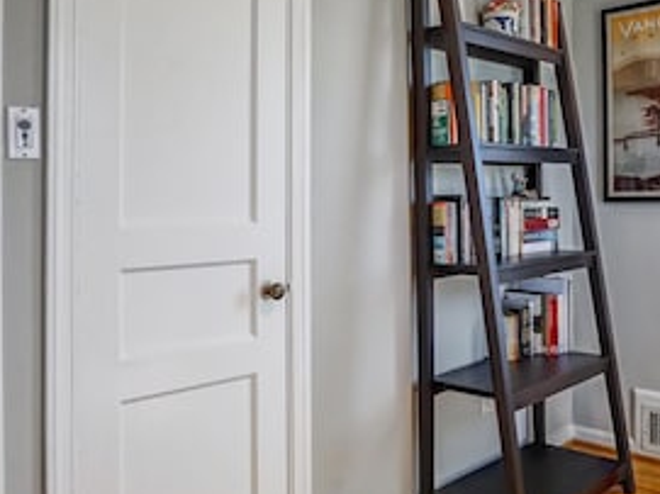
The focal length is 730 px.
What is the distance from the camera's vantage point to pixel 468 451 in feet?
9.17

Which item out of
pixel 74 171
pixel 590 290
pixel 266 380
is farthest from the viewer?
pixel 590 290

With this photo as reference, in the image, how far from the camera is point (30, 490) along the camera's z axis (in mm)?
1741

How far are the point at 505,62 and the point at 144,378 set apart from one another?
5.91 ft

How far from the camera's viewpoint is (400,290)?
8.20 ft

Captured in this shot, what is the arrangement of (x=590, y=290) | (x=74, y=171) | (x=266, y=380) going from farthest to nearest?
(x=590, y=290) > (x=266, y=380) > (x=74, y=171)

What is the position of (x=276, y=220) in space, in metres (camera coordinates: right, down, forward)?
(-0.14, -0.08, 2.13)

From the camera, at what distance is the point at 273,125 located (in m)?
2.11

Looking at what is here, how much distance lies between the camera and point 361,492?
7.93 feet

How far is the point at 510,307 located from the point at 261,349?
108 centimetres

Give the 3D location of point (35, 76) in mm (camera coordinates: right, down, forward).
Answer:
(-644, -383, 1677)

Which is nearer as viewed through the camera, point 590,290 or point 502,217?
point 502,217

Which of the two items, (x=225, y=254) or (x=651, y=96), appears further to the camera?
(x=651, y=96)

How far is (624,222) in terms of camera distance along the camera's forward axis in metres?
3.11

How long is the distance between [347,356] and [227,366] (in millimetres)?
441

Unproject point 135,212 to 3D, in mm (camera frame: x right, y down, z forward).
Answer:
(-469, -89, 1857)

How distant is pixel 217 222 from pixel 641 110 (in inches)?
78.5

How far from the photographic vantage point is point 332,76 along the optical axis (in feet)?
7.41

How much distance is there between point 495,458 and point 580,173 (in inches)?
46.1

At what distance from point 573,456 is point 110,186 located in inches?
81.8

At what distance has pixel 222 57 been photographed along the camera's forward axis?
1987 millimetres

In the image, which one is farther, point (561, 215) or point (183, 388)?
point (561, 215)

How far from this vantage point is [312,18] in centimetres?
219
